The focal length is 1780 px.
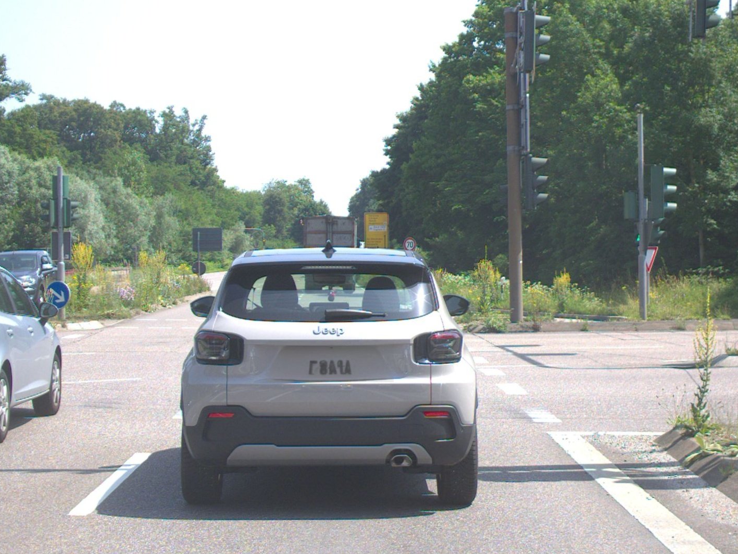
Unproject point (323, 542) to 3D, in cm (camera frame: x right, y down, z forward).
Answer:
(-24, 141, 956)

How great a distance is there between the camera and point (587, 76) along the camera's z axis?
6723cm

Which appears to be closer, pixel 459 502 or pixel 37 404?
pixel 459 502

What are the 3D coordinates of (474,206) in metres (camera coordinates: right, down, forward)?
(4.37, -2.93, 74.32)

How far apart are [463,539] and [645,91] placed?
52.3 m

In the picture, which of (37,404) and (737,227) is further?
(737,227)

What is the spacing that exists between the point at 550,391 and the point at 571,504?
835cm

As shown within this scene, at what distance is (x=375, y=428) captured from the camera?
9.80 metres

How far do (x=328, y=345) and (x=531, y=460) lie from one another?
3.74 metres

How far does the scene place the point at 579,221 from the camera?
65997mm

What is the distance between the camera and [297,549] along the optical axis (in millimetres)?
9366

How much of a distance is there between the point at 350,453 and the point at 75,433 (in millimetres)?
5888

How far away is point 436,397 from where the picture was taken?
9.85 m

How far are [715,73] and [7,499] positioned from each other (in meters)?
50.7

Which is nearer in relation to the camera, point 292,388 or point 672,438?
point 292,388

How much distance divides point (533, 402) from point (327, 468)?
27.4ft

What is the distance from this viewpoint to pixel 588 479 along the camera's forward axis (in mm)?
12020

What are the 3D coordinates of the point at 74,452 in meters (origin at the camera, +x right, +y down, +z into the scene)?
(-2.24, 1.32, 13.57)

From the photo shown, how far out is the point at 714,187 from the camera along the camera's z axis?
199 ft

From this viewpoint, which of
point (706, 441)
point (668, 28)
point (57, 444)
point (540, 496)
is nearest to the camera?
point (540, 496)

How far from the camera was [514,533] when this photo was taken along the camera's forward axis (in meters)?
9.86

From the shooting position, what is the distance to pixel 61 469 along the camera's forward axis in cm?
1249

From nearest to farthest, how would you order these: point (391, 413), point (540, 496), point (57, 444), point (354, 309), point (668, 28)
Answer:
point (391, 413), point (540, 496), point (354, 309), point (57, 444), point (668, 28)
